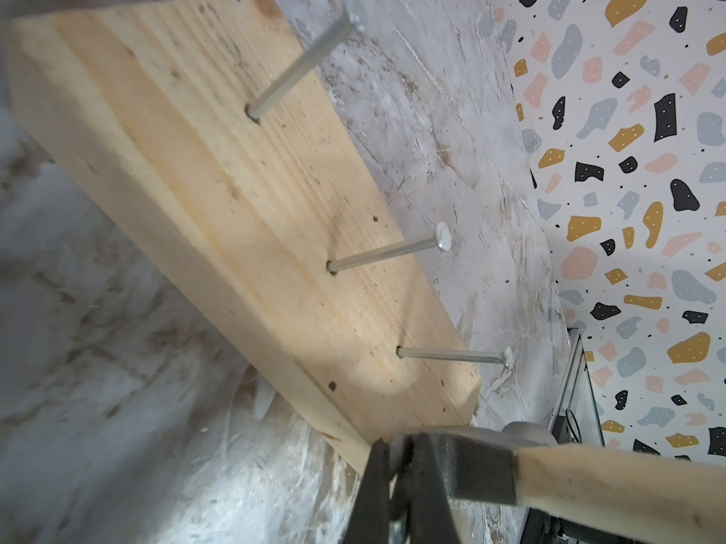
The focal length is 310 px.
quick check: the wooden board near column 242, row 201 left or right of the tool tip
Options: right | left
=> left
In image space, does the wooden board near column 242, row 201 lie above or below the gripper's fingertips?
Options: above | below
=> above
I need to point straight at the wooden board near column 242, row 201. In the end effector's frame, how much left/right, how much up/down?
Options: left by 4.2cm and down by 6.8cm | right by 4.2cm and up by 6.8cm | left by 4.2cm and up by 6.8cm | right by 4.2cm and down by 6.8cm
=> left by 4.2cm and up by 6.8cm
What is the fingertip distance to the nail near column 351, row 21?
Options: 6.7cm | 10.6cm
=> 10.6cm
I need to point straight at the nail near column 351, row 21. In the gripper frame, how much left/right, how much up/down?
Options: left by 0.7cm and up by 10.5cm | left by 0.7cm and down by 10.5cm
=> left by 0.7cm and up by 10.5cm
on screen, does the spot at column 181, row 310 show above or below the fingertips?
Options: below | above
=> above
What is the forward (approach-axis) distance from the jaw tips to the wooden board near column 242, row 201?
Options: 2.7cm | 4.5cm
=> 2.7cm
